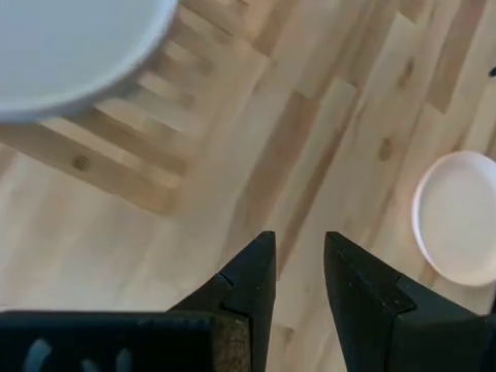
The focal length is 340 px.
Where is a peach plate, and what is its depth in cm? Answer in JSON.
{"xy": [468, 216], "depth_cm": 49.5}
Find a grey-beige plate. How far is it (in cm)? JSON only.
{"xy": [44, 52], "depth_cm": 17.8}
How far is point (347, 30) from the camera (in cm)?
46.4
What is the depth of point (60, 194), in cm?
34.6
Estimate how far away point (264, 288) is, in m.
0.069
